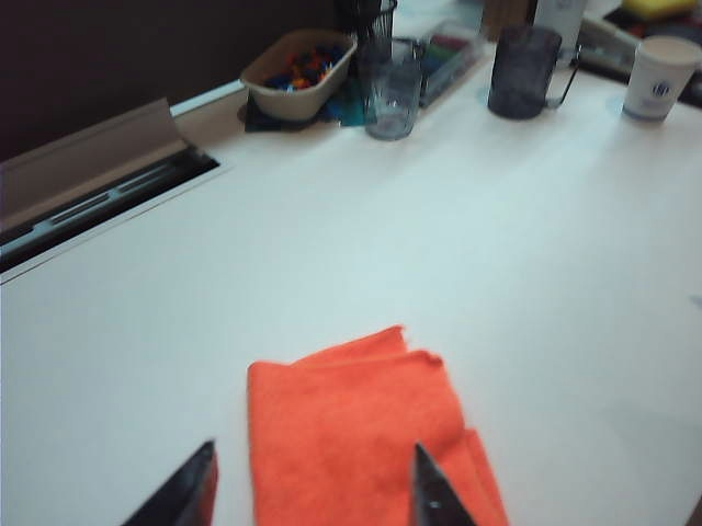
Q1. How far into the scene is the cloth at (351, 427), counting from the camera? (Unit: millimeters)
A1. ~351 mm

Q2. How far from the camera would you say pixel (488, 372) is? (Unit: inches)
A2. ~15.8 in

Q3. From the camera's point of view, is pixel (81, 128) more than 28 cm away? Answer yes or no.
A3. yes

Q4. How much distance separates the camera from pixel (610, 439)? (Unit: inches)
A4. ~14.2 in

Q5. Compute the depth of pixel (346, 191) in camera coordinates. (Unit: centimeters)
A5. ~56.2 cm

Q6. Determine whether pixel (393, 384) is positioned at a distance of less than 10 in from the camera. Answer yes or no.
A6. no

